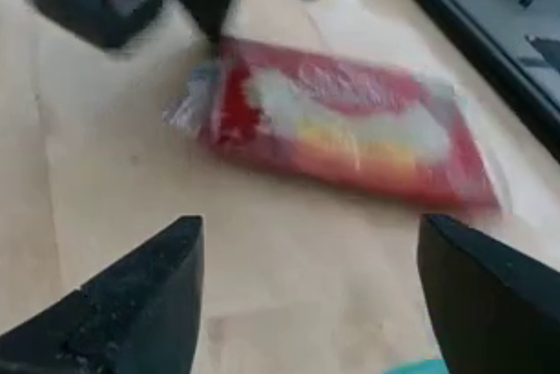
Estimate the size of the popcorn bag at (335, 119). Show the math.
Physical size ≈ 15.7 cm
Edges: (188, 84), (479, 154)
Size in the image = sqrt((479 - 188)^2 + (154 - 84)^2) = 299 px
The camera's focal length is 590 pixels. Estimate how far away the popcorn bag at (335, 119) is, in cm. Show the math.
Distance = focal length * physical size / size in the image = 590 * 15.7 / 299 = 31.0 cm
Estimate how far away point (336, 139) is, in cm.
28.1
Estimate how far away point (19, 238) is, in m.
0.214
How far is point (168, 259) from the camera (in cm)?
8.3
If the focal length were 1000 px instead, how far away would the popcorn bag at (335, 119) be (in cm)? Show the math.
Distance = focal length * physical size / size in the image = 1000 * 15.7 / 299 = 52.5 cm
